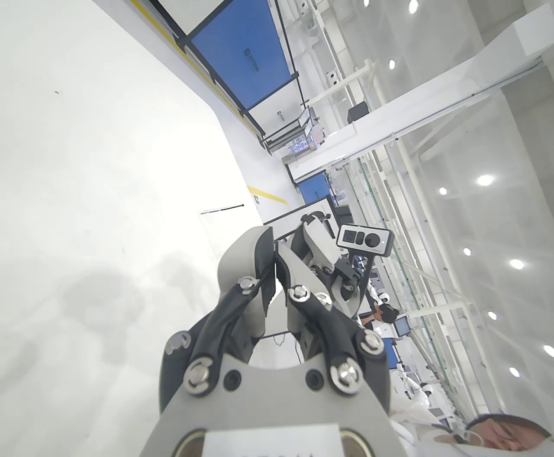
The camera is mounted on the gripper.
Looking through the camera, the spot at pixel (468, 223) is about 10.9 feet away.
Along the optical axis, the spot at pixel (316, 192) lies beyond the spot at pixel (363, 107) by 3.4 feet.
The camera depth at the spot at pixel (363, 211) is 16.0 feet.
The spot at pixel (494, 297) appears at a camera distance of 10.7 feet.
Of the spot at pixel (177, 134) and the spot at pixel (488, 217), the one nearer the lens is the spot at pixel (177, 134).
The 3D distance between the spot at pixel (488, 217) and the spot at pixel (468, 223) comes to 1.4 feet.
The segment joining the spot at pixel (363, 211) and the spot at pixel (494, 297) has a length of 9.2 feet.
